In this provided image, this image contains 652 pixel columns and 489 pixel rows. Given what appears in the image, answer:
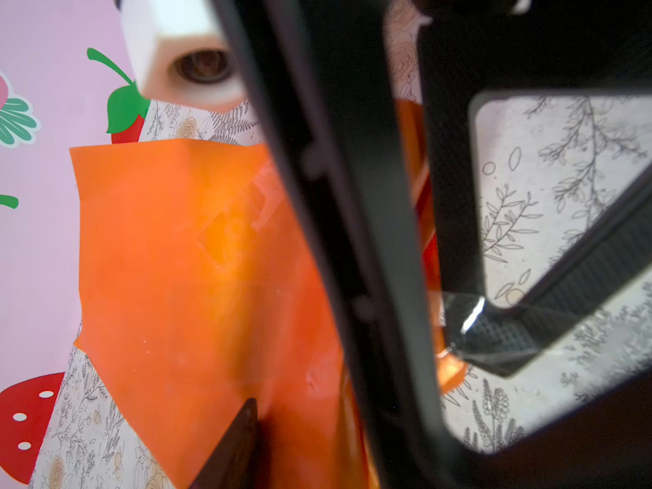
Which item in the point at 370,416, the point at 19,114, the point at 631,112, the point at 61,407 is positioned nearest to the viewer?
the point at 370,416

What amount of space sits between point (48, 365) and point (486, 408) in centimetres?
51.8

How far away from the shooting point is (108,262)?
136 millimetres

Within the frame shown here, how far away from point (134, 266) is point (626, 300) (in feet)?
0.694

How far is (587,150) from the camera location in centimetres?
12.3

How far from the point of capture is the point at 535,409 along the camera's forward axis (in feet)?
0.373

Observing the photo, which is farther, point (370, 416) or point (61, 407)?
point (61, 407)

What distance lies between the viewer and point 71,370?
1.116ft

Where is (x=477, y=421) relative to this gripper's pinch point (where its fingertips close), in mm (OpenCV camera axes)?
(70, 21, 29)

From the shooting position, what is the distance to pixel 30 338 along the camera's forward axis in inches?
13.39

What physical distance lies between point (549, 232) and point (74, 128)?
49.5 cm

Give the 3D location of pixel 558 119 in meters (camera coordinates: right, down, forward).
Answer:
(0.107, -0.054, 0.131)

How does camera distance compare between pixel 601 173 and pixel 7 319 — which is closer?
pixel 601 173

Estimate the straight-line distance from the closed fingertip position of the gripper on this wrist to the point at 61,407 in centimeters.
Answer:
44.1

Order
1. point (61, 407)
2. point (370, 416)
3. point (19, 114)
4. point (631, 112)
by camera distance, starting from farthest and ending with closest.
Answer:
point (61, 407), point (19, 114), point (631, 112), point (370, 416)

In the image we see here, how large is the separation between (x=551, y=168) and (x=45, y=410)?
607mm

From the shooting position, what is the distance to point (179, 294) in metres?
0.118

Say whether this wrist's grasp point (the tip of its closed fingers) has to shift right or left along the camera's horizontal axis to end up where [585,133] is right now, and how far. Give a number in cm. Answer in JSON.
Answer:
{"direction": "right", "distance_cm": 11.6}

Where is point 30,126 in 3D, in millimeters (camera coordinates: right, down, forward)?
(-348, -131, 318)

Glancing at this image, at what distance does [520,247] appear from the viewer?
0.419ft

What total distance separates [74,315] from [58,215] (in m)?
0.132

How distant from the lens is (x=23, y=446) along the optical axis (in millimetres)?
354

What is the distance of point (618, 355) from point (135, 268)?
0.680 feet

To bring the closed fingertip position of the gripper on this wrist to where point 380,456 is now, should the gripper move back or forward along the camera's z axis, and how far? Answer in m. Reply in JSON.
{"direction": "back", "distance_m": 0.041}

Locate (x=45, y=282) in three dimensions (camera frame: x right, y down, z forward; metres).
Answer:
(-0.365, 0.046, 0.345)

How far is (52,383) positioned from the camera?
1.212 ft

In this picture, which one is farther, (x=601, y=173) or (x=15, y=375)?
(x=15, y=375)
